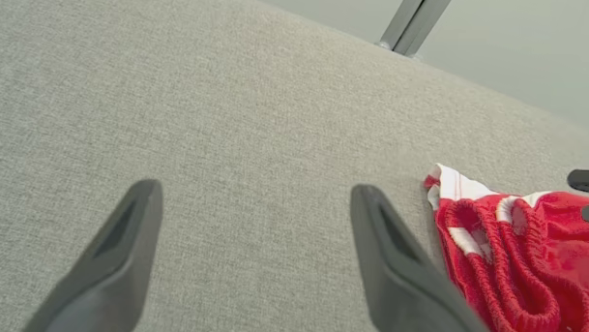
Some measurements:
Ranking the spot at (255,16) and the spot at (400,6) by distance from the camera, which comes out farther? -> spot at (400,6)
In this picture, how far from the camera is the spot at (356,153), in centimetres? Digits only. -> 34.2
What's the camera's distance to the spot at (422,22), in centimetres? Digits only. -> 87.7
